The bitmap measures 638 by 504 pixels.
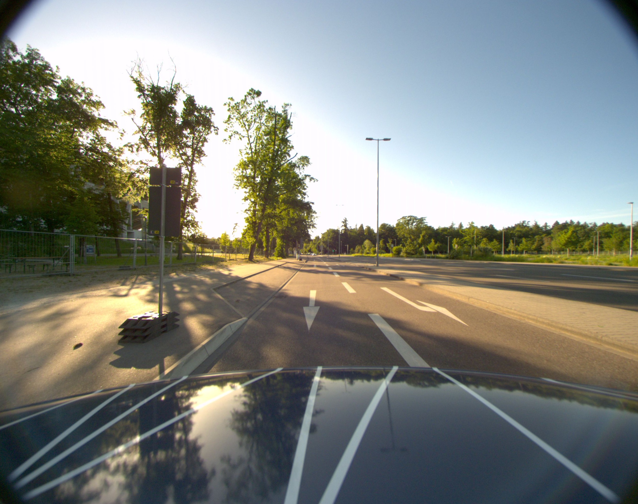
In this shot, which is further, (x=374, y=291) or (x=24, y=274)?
(x=24, y=274)

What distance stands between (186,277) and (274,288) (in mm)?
5311

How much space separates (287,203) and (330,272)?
23417 millimetres

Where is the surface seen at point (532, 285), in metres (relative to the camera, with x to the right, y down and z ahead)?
(9.21, 1.35, 9.72)

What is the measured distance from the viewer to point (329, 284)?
11580 mm

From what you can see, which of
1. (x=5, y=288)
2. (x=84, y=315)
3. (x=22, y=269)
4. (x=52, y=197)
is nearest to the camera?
(x=84, y=315)

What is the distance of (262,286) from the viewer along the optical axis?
11013mm

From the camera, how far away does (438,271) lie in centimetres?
1680

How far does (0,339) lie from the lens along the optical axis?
391 cm

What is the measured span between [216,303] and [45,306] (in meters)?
4.20

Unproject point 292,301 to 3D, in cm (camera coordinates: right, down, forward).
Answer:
(-101, 169, 807)

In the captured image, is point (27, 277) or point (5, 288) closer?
point (5, 288)

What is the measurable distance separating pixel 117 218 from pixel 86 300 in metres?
25.3

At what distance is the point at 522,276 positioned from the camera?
12.8 metres

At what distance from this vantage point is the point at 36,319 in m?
5.01

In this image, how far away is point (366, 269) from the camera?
64.6ft

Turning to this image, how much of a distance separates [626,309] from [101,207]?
1442 inches

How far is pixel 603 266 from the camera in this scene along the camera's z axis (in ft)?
60.4

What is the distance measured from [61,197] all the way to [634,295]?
3751 centimetres

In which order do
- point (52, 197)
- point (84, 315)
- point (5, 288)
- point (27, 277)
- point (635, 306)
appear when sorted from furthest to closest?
point (52, 197), point (27, 277), point (5, 288), point (635, 306), point (84, 315)

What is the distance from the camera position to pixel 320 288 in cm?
1060

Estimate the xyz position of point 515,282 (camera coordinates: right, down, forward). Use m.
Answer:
(9.33, 1.35, 10.71)

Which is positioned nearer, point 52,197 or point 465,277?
point 465,277
